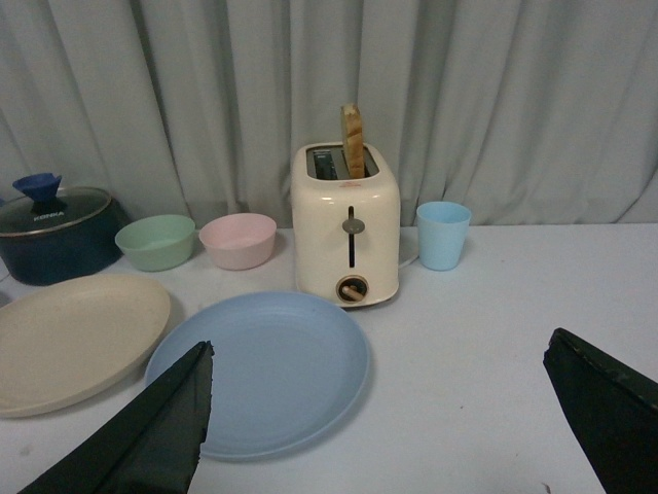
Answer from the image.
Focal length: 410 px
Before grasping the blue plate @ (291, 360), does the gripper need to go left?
Yes.
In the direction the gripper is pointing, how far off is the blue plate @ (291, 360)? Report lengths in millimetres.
About 249 millimetres.
